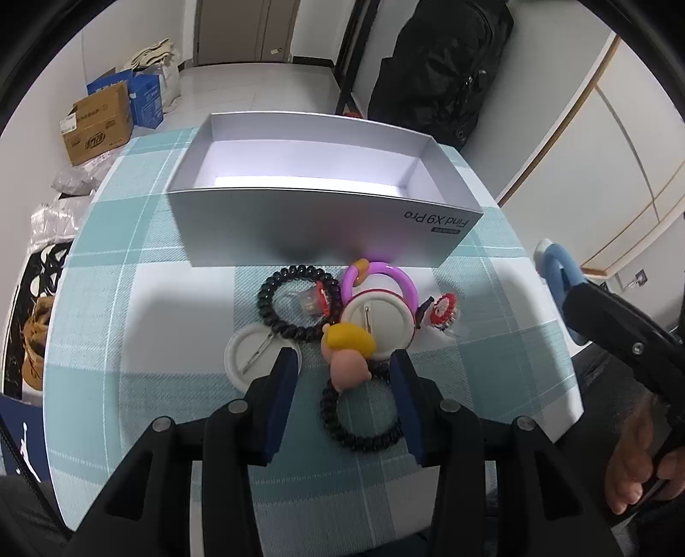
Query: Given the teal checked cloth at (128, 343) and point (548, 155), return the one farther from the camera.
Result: point (548, 155)
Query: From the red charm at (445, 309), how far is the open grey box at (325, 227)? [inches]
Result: 3.5 in
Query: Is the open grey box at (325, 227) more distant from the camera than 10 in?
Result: no
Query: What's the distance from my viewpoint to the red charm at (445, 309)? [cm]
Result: 15.8 cm
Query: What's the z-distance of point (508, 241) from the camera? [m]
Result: 0.241 m
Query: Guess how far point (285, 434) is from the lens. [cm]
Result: 11.8 cm
